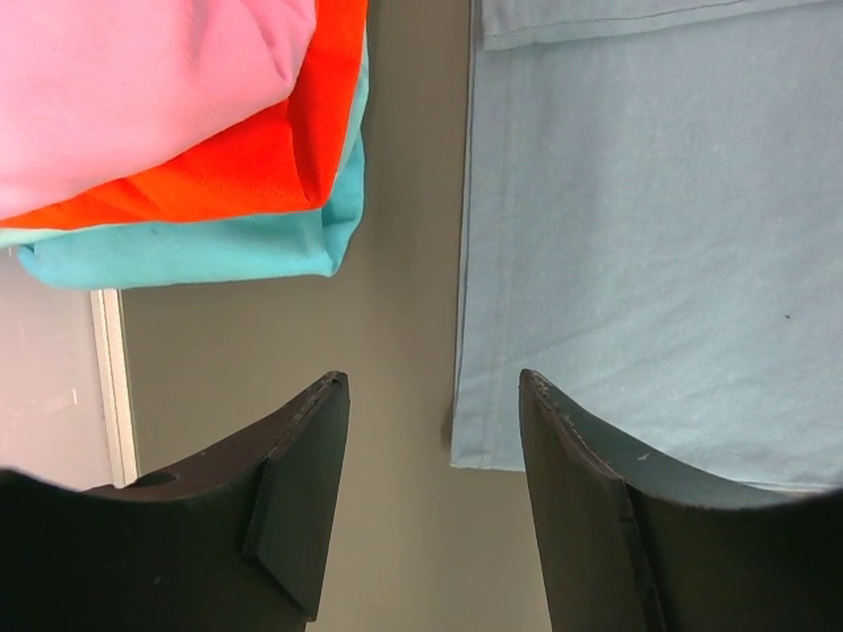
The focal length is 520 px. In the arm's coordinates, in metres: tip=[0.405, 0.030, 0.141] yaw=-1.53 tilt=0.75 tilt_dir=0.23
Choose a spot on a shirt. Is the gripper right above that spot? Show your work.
Shirt: at (646, 237)
Going straight down, the gripper lands at: (475, 322)
Error right in the picture ≈ 0.081 m
Error up in the picture ≈ 0.043 m
Picture right, in the arm's axes = (cos(yaw), sin(yaw)) = (cos(-1.53), sin(-1.53)) = (0.041, -0.999)
Picture up, in the arm's axes = (-sin(yaw), cos(yaw)) = (0.999, 0.041)
Move = error right × picture right + error up × picture up = 0.081 × (0.041, -0.999) + 0.043 × (0.999, 0.041) = (0.046, -0.079) m
Goal = tip + move = (0.405, 0.030) + (0.046, -0.079) = (0.451, -0.049) m
Distance to move = √(0.046² + (-0.079)²) = 0.091 m
Lined up (within 0.02 m)? 0.091 ≥ 0.02, so no
